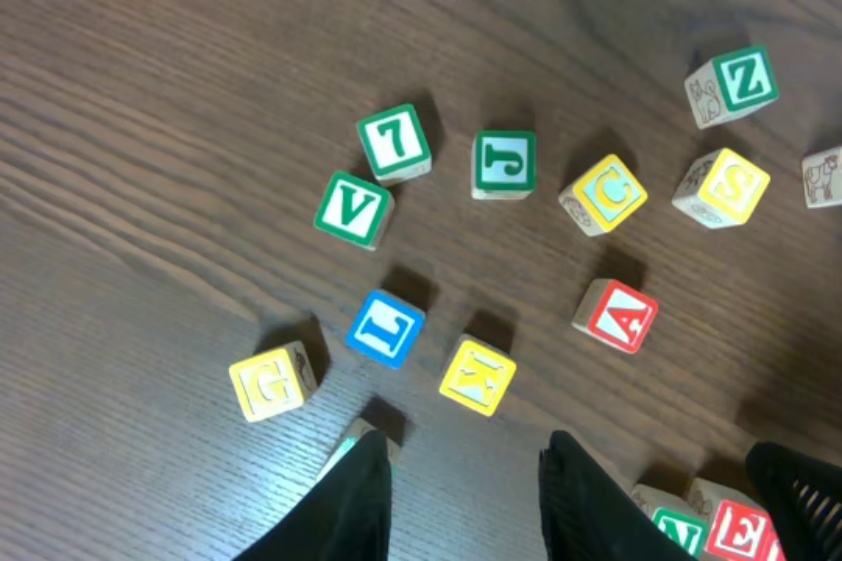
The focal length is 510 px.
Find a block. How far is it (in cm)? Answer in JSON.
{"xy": [605, 195], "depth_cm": 25.6}
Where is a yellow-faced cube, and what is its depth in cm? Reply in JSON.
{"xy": [273, 379], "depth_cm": 24.8}
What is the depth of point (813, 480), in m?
0.227
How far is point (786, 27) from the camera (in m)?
0.292
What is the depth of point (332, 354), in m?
0.280
